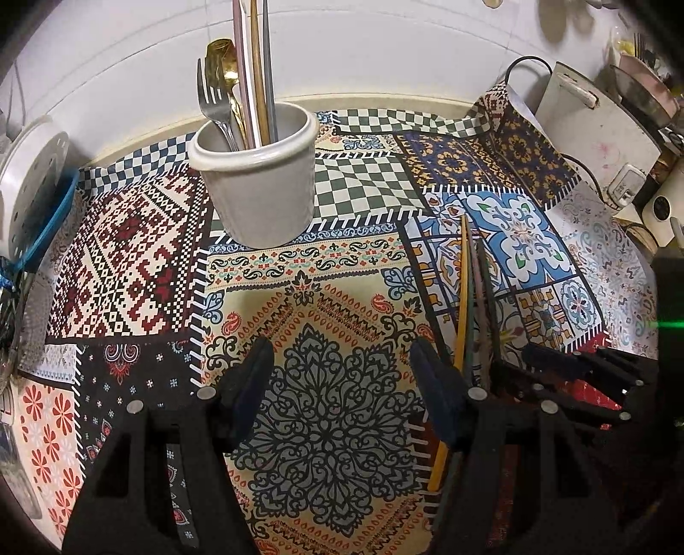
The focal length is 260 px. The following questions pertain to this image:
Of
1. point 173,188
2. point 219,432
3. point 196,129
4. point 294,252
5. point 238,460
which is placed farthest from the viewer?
point 196,129

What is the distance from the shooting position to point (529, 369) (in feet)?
0.529

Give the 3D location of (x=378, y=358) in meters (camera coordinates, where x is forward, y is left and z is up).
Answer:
(0.168, -0.024, -0.055)

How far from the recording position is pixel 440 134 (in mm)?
331

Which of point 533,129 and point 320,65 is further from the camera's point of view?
point 320,65

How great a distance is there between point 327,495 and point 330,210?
0.226 metres

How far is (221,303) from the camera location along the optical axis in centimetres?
18.0

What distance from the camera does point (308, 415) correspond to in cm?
14.6

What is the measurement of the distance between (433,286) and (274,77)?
31.9cm

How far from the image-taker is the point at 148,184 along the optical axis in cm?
25.5

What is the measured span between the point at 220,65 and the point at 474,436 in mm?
262

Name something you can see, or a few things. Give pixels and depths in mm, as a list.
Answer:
- white utensil cup (257, 188): 153 mm
- patterned cloth (334, 384): 156 mm

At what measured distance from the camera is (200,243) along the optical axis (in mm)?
210

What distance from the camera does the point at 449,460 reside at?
5.06 inches

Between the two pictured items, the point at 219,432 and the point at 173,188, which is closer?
the point at 219,432

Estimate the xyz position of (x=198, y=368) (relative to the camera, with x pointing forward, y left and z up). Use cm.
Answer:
(15.4, 10.0, -6.5)

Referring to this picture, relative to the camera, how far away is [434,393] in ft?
0.276

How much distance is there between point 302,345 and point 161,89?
362mm
